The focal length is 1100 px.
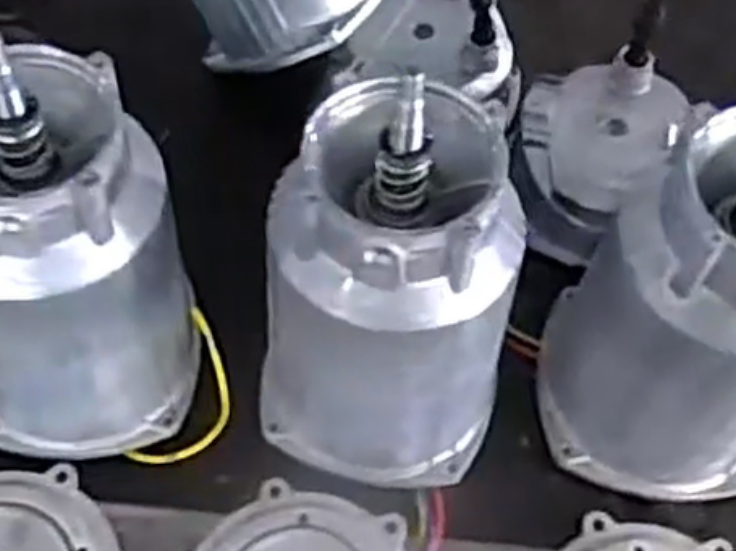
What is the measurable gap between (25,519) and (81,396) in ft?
0.250

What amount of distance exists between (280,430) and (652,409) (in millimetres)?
204

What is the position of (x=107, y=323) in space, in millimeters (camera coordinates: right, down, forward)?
(-124, 23, 523)

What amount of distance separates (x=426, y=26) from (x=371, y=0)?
40 millimetres

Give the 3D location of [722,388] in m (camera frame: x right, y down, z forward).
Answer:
(0.176, 0.056, 0.552)

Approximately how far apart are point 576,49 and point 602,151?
0.218 m

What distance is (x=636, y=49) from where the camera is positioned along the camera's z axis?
676 mm

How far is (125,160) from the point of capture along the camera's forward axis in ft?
1.629

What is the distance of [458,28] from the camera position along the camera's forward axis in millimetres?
711

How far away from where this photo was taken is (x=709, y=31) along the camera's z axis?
841 millimetres

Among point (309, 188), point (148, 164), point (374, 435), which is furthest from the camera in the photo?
point (374, 435)

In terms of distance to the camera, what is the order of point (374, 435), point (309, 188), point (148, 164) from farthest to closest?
point (374, 435), point (148, 164), point (309, 188)

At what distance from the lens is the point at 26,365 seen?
542 millimetres

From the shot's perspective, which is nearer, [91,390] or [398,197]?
[398,197]

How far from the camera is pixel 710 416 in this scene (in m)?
0.568

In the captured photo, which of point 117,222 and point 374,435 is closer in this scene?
point 117,222

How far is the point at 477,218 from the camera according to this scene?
465 mm

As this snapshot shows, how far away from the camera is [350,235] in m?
0.470

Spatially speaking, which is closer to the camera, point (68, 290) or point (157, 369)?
point (68, 290)

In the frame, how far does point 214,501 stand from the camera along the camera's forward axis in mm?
629

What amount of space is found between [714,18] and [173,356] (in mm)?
503

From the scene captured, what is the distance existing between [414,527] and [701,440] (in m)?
0.160

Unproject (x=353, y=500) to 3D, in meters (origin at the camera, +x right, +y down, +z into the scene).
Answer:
(-0.008, 0.124, 0.618)
